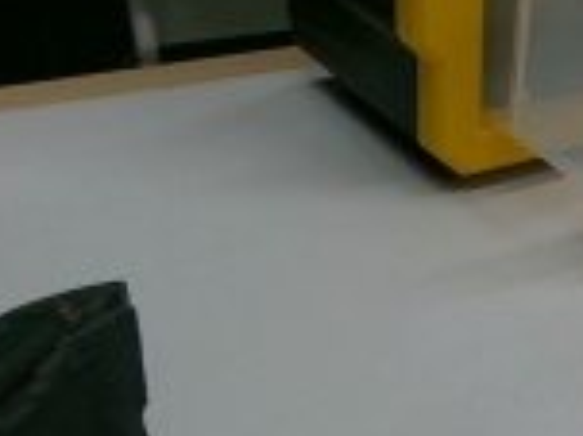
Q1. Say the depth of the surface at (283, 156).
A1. 0.350 m.

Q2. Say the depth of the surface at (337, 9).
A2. 0.354 m.

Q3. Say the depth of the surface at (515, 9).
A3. 0.267 m.

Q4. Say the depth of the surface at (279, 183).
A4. 0.329 m.

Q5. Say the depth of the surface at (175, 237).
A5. 0.299 m.

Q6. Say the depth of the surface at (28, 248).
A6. 0.300 m.

